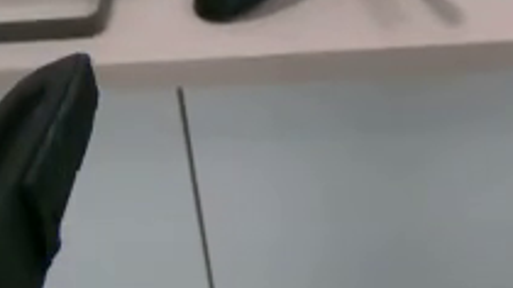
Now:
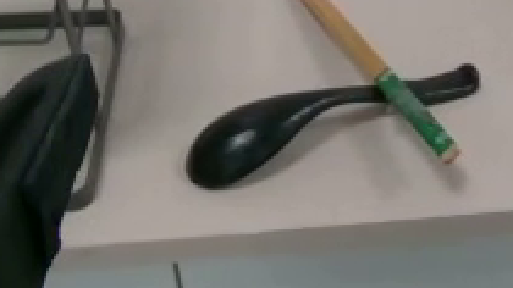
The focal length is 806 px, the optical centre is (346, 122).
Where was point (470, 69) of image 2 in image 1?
out of view
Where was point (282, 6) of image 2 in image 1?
out of view
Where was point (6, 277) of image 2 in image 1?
on the gripper
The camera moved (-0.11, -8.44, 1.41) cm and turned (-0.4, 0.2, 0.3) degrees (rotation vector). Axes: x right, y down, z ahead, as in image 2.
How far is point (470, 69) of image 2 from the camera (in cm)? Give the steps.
In image 1: out of view, so can't triangulate
Estimated depth ≈ 44.3 cm
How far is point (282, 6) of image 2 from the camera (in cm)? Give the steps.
In image 1: out of view, so can't triangulate
Estimated depth ≈ 50.2 cm
